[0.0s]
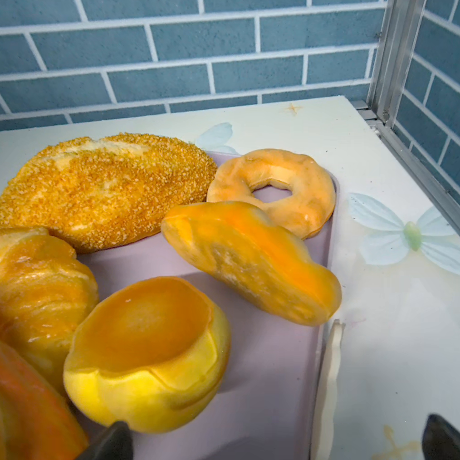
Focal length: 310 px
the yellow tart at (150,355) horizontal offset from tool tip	left 5 centimeters
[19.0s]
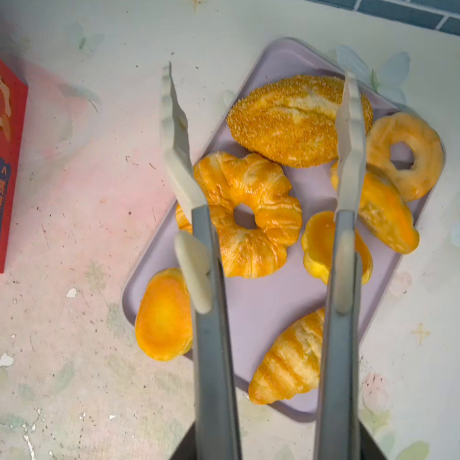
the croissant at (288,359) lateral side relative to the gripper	right
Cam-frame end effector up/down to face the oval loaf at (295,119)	up
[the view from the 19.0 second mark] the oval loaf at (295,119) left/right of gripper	right
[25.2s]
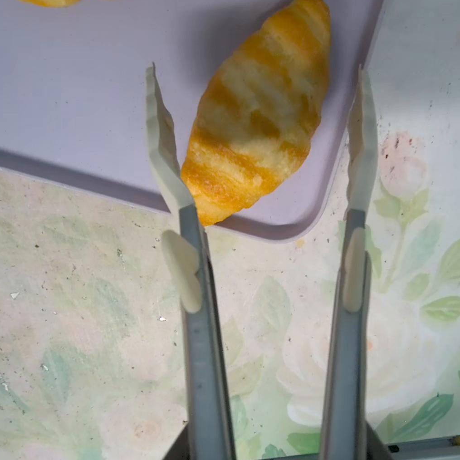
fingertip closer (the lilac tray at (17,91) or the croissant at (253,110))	the croissant
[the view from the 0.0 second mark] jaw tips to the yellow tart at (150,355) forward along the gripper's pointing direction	3 centimeters
